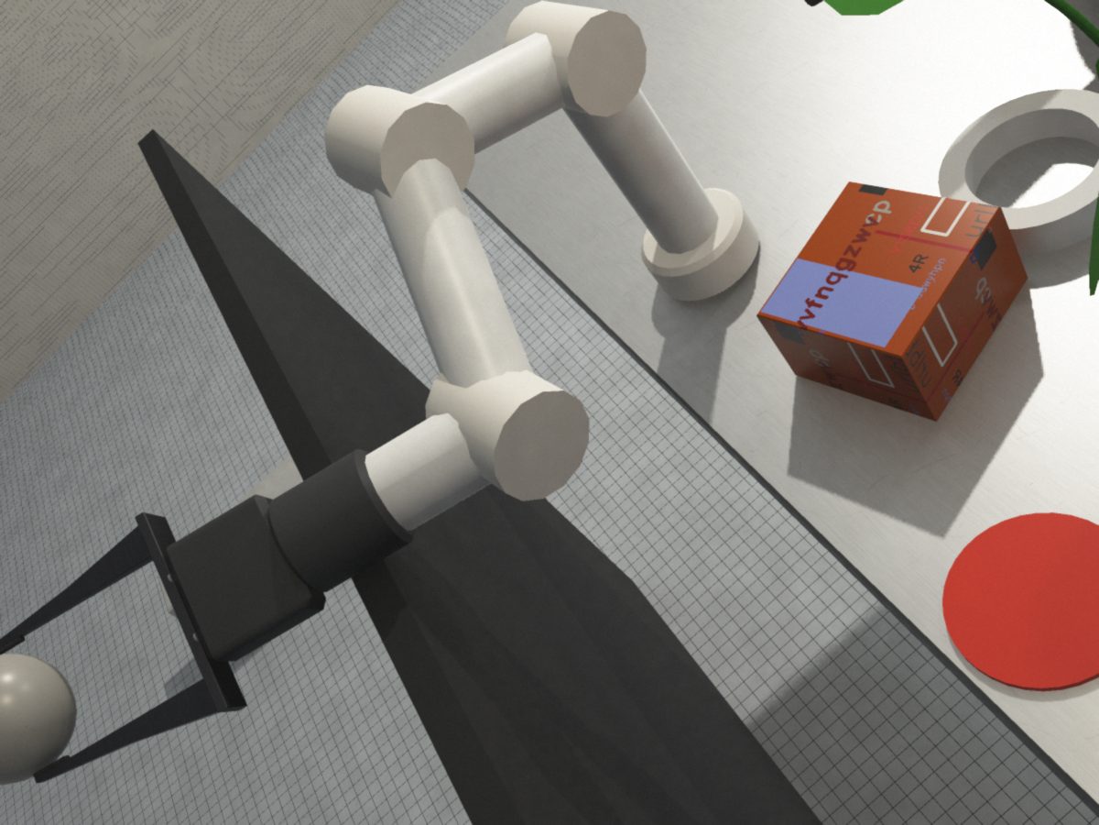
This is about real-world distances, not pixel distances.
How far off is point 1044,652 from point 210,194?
83.2 cm

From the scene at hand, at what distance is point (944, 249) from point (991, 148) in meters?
0.13

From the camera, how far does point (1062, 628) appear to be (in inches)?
21.03

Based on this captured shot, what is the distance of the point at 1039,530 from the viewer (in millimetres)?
566

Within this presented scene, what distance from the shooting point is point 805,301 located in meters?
0.65

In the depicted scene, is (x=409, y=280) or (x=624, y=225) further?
(x=624, y=225)

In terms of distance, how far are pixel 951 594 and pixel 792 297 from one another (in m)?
0.19

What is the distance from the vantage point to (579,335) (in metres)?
2.12

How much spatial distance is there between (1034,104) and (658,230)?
23.8 centimetres

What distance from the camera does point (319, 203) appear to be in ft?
9.57

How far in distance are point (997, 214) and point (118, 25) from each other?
2.85 meters

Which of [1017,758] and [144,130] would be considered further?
[144,130]

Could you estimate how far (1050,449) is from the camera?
0.59 metres

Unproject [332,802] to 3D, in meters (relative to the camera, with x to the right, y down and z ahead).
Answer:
(-0.342, 0.616, 1.818)

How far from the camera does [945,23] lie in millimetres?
808

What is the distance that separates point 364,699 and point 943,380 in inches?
57.66

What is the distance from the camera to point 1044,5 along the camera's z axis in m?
0.77

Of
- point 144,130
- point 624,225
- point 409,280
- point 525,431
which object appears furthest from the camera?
point 144,130

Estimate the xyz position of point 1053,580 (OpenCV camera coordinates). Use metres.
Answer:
(0.241, 0.080, 0.549)

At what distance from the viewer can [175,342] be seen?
9.560 feet

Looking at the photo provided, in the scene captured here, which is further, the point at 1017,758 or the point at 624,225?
the point at 1017,758

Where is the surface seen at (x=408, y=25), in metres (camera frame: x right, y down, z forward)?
(-0.392, -1.079, 3.208)

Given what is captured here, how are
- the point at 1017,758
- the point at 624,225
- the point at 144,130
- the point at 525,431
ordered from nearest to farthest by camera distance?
the point at 525,431 < the point at 624,225 < the point at 1017,758 < the point at 144,130
